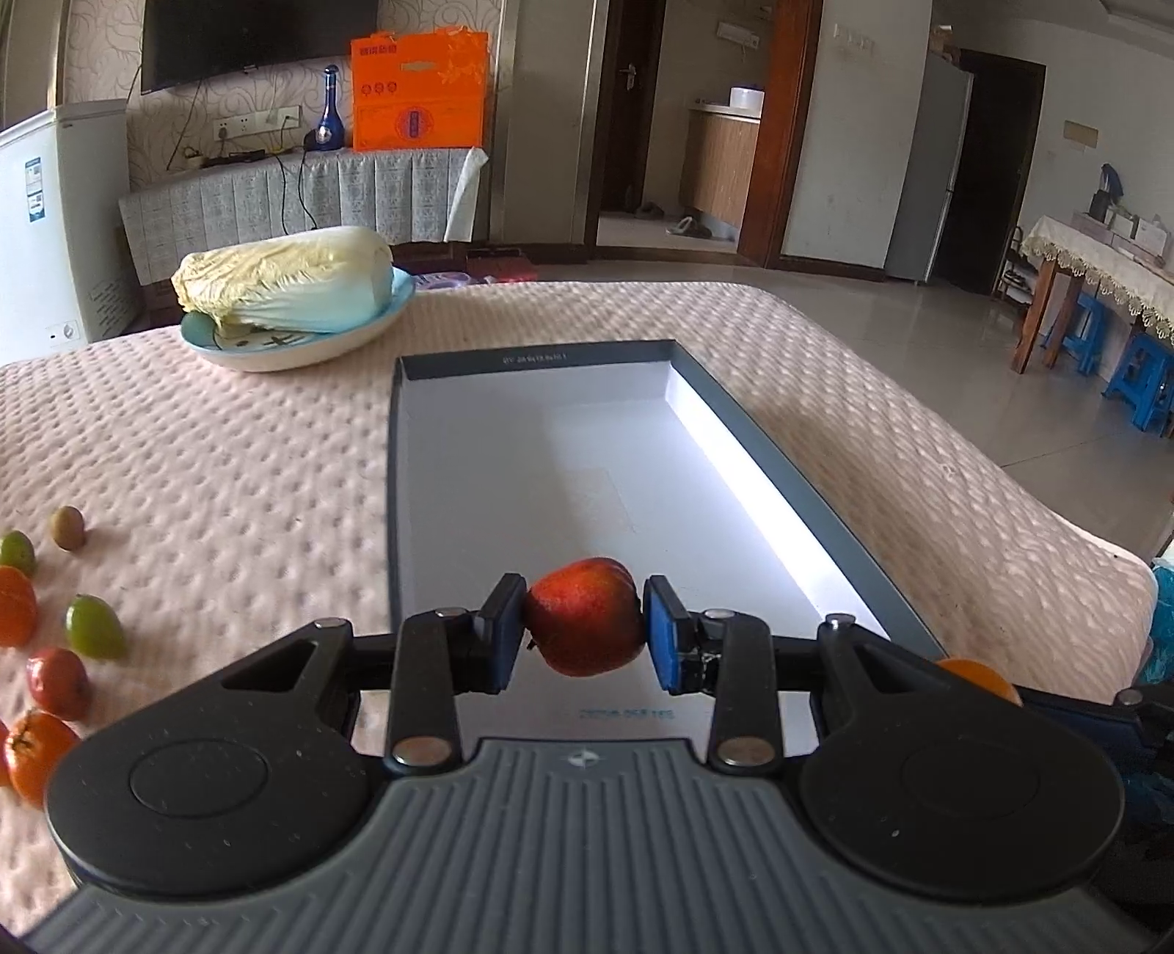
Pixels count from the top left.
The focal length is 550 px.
**To bring the quilted cover seen at column 230, row 498 to the middle of the view, should the image content be dragged right or left? Return JSON.**
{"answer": "right"}

**Which would need the larger protective sleeve, the red apple seen at column 580, row 614 or the box seen at column 417, row 84? Return JSON.**
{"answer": "the box"}

